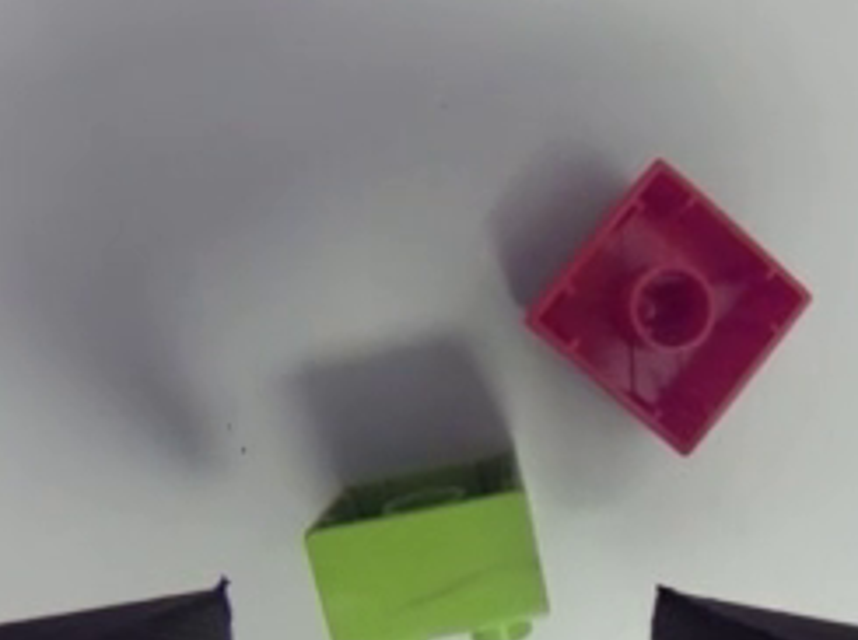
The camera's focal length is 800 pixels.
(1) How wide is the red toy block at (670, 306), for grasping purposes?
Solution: ~1.3 inches.
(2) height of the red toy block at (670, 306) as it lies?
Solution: ~0.8 inches.
